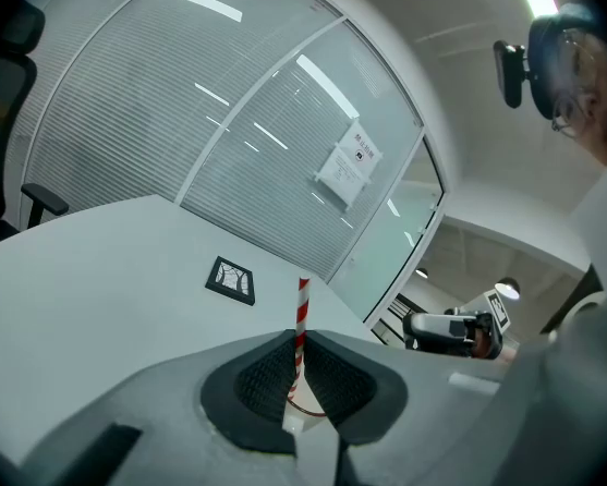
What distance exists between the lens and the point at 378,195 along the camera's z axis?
1.176 metres

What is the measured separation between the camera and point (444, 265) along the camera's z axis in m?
4.357

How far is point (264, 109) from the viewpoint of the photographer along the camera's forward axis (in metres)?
0.691

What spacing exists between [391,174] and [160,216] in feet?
4.730

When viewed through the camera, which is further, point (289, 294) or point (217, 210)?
point (217, 210)

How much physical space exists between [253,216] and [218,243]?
12.97 inches

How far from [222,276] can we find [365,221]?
3.623 ft

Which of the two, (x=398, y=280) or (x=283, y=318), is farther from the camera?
(x=398, y=280)

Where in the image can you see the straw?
(303, 308)

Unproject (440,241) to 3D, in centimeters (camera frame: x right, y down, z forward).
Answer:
(377.7, -8.9, 380.8)

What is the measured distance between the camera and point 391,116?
99.2cm

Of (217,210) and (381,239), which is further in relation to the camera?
(381,239)

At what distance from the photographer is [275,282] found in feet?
1.785

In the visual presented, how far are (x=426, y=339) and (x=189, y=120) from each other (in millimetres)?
1038

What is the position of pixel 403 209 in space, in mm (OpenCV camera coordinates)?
(989, -336, 1484)

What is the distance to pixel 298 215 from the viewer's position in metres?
0.961

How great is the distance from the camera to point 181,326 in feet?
0.609

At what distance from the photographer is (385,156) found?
108.1 centimetres
